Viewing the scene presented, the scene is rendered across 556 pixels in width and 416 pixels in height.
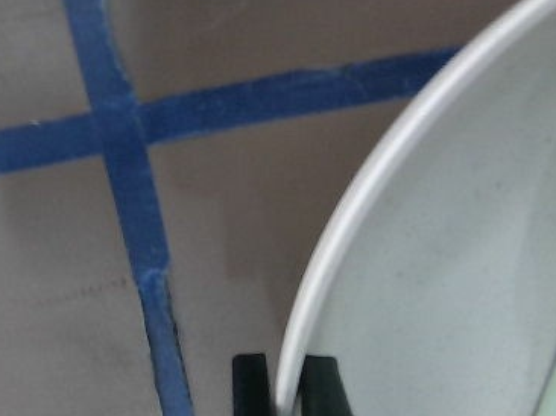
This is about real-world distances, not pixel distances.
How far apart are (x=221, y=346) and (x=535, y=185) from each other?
0.086 metres

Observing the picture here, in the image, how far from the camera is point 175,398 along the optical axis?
189mm

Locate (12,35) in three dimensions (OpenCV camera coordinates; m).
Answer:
(-0.054, -0.035, 0.143)

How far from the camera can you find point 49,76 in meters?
0.148

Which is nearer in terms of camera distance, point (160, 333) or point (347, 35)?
point (347, 35)

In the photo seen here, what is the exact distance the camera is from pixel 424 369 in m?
0.176

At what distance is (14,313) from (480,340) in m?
0.115

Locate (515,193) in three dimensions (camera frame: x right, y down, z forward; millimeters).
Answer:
(53, -3, 161)

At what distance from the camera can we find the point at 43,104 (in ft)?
0.492

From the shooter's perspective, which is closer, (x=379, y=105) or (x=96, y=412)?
(x=379, y=105)

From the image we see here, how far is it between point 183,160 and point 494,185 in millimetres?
69

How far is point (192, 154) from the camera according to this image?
161mm

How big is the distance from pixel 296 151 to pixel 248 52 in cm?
2.6

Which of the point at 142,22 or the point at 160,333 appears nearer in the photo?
the point at 142,22

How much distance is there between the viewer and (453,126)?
0.482 feet

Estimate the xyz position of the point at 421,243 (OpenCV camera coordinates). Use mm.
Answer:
(32, 8, 159)

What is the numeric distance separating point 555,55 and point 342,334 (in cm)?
7.4

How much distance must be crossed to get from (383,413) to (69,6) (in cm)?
11.9

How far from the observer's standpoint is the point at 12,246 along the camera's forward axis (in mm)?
162

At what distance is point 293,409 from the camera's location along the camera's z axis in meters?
0.144

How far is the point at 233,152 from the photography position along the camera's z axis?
0.532ft
